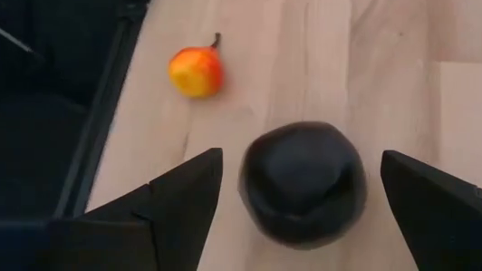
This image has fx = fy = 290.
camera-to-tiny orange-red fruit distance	168mm
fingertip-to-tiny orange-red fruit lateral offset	left: 58mm
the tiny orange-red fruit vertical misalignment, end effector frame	up: 16mm
